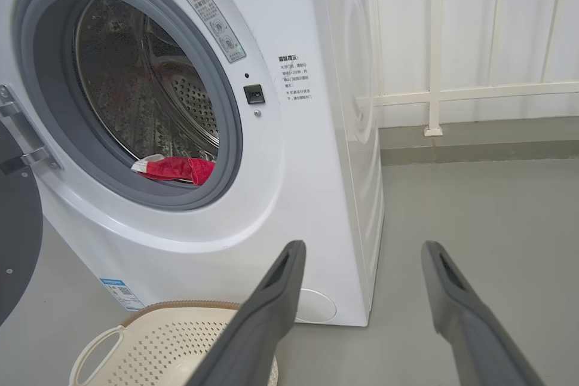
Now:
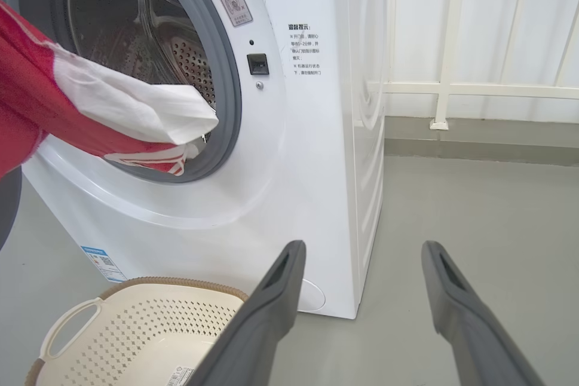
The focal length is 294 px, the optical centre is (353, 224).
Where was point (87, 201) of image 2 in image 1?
[104, 234]
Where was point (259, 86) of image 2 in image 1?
[256, 114]
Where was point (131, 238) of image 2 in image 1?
[147, 266]
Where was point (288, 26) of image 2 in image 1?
[279, 58]
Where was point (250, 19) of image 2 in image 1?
[244, 55]
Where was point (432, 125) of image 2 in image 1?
[426, 132]
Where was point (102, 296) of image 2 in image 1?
[123, 324]
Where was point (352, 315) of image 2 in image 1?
[363, 323]
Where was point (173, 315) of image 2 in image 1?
[192, 337]
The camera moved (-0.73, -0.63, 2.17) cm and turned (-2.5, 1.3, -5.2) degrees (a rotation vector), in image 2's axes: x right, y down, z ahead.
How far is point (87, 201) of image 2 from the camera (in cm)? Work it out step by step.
Match in image 1: (104, 234)
Lens distortion: too large to triangulate
Estimated depth ≈ 51.5 cm
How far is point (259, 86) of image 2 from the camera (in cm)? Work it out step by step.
Match in image 1: (256, 114)
Lens distortion: small
With the camera's turn undone = (256, 114) rotated by (2.5, -1.3, 5.2) degrees = (258, 89)
Disparity in y = 89 − 86 = 3 px, too small to triangulate
Estimated depth ≈ 35.0 cm
